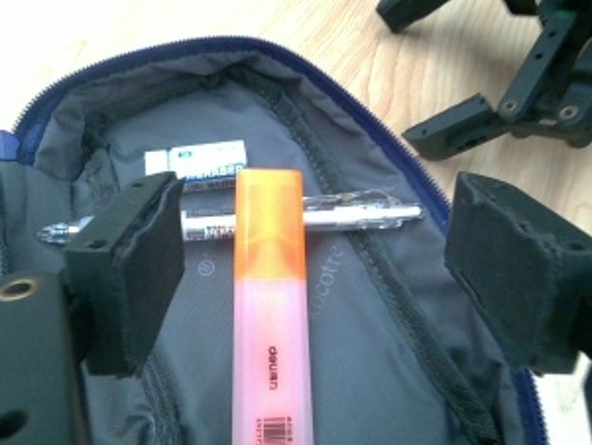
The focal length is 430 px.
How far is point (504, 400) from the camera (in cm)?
14.0
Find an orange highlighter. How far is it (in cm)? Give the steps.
Position in the image: (270, 298)
Edges: (235, 307), (307, 307)
Size in pixels = 307 - 235 = 72 px
Real size ≈ 2.4 cm
Depth = focal length * real size / size in pixels = 430 * 2.4 / 72 = 14.3 cm
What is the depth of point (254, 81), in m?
0.207
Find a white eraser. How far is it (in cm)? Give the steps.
Position in the image: (197, 156)
Edges: (146, 172), (246, 162)
Size in pixels = sqrt((246 - 146)^2 + (172 - 162)^2) = 100 px
Real size ≈ 4.2 cm
Depth = focal length * real size / size in pixels = 430 * 4.2 / 100 = 18.1 cm
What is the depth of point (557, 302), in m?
0.073
